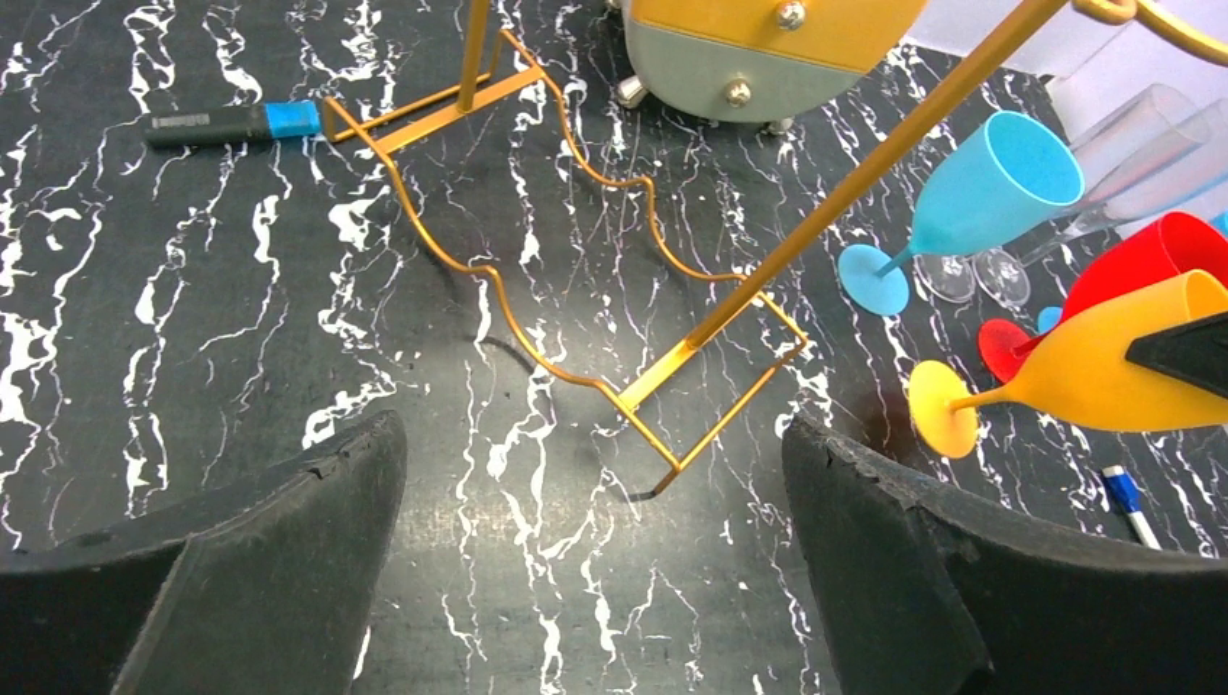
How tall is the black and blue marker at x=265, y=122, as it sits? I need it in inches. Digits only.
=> 0.7
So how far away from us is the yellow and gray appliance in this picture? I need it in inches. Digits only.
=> 20.0
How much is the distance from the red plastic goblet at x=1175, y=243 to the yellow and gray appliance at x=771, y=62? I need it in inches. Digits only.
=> 13.3
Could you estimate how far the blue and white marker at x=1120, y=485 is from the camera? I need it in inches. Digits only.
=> 21.3
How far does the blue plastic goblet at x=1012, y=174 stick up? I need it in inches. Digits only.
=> 6.5
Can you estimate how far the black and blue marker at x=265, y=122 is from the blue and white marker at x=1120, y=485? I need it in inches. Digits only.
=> 29.3
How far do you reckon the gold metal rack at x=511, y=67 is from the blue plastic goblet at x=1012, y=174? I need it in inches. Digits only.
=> 16.1
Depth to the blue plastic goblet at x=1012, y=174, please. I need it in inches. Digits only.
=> 18.2
